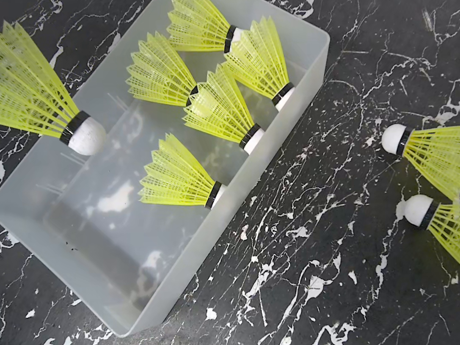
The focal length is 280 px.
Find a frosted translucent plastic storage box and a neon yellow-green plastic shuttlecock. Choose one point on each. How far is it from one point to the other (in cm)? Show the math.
Frosted translucent plastic storage box: pixel (125, 251), depth ≈ 28.4 cm
Neon yellow-green plastic shuttlecock: pixel (162, 81), depth ≈ 26.9 cm
Offset across the image ≈ 15.7 cm
Depth offset = 28.4 − 26.9 = 1.5 cm
Total distance = √(offset across the image² + depth offset²) = √(15.7² + 1.5²) = 15.8 cm
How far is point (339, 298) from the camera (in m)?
0.256
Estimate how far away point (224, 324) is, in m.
0.262
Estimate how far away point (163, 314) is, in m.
0.254
